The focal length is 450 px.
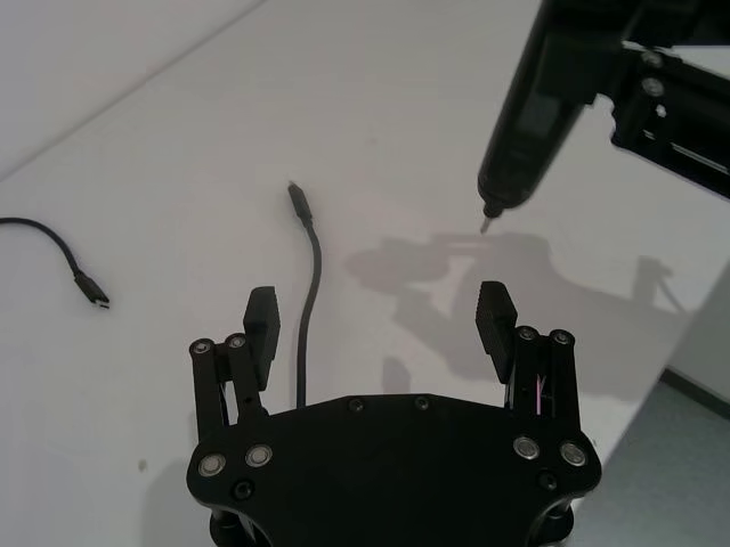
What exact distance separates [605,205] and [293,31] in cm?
37.4

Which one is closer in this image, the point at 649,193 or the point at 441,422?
the point at 441,422

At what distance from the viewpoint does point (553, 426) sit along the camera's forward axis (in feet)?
0.355

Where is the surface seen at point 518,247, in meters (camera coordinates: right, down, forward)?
(0.107, -0.019, 0.311)

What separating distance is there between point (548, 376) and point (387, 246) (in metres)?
0.185

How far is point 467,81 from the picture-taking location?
425mm

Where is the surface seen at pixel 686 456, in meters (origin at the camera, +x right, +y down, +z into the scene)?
(0.608, 0.342, 0.838)

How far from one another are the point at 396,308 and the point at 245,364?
15.3cm

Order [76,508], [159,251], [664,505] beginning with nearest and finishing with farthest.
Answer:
[76,508] < [159,251] < [664,505]

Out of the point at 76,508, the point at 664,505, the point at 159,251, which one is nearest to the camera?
the point at 76,508

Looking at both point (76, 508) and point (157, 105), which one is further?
point (157, 105)

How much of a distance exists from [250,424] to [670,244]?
1.058ft

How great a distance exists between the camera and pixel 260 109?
41.1 centimetres

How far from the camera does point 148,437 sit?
0.239 m

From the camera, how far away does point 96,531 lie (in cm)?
21.3

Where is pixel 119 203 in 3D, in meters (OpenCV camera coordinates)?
(-0.189, -0.055, 0.344)

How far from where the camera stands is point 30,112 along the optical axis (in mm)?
403

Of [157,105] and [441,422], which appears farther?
[157,105]

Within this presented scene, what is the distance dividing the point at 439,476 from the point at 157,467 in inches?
7.49

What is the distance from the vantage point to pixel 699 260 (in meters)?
0.306

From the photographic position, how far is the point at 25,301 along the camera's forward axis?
0.962 feet

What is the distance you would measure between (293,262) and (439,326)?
4.20 inches

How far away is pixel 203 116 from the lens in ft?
1.331
